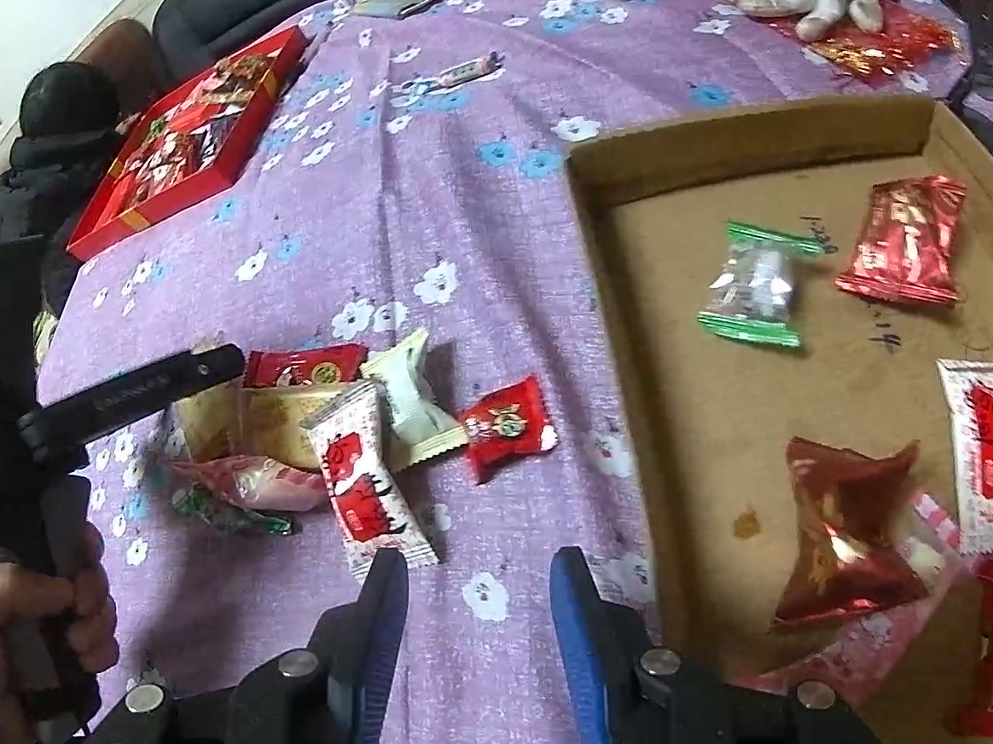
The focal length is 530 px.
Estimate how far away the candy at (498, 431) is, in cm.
20.0
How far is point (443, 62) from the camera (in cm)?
33.1
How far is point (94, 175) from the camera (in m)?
0.676
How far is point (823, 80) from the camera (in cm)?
20.9
